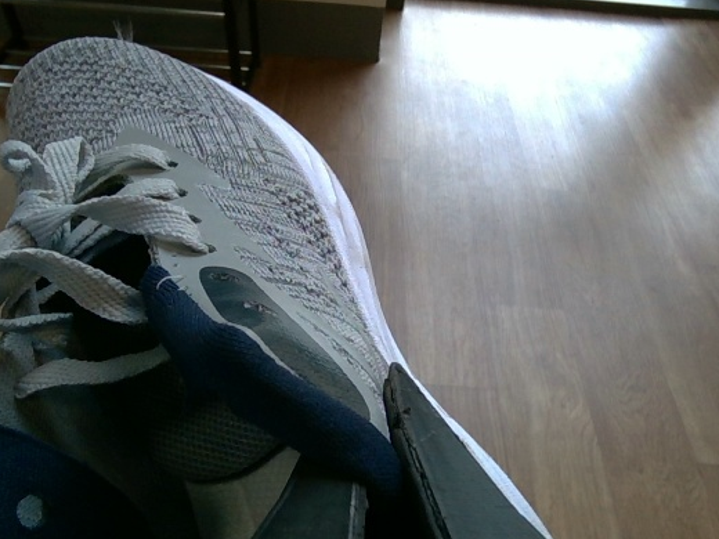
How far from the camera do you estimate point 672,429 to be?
0.67 meters

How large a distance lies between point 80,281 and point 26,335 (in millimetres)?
21

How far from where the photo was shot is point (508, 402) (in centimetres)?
66.9

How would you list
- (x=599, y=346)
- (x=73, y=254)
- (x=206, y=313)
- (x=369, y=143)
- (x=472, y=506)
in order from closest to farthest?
(x=472, y=506) → (x=206, y=313) → (x=73, y=254) → (x=599, y=346) → (x=369, y=143)

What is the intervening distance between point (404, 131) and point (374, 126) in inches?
2.22

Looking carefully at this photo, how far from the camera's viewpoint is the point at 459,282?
2.563 ft

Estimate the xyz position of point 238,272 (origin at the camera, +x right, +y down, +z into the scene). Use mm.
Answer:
(-24, 1, 106)

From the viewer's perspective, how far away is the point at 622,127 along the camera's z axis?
109.1 cm

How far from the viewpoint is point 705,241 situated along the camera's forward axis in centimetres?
89.2

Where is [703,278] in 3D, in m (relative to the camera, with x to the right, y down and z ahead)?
(0.510, 0.013, 0.839)

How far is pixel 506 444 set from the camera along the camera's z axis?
63.5 centimetres

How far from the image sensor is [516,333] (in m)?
0.74

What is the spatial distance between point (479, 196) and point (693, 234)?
346mm

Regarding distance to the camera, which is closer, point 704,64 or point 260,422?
point 260,422

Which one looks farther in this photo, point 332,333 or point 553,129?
point 553,129

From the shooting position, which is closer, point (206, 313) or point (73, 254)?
point (206, 313)

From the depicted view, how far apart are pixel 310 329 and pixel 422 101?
104.9 cm

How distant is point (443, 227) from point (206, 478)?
30.26 inches

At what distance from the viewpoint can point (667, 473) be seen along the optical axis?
2.091 feet

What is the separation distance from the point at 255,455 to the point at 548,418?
24.93 inches

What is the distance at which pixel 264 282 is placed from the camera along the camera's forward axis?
4.28 inches

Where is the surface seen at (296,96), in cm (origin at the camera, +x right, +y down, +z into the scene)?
(-12.1, -33.4, 104.7)

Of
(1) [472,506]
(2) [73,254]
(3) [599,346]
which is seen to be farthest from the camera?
(3) [599,346]
